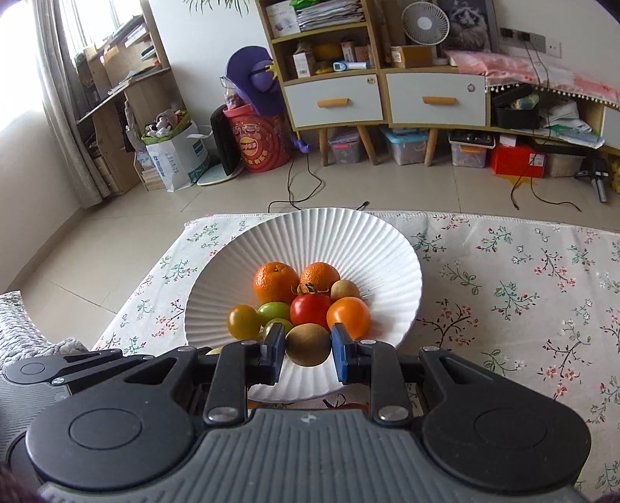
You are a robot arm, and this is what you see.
What's the camera depth reading for pixel (186, 197)? In m, please. Answer: 1.35 metres
How far is it from pixel (163, 209) over to pixel (510, 171)? In m, please. Answer: 1.59 metres
What depth does the camera see pixel (73, 225) at? In m, please. Answer: 1.64 metres
How far apart, point to point, are pixel (147, 118) and pixel (435, 202)? In m, please. Answer: 1.52 metres
Work out how far pixel (510, 171) is from the camera's viewpoint. In m, please. Answer: 0.86 metres
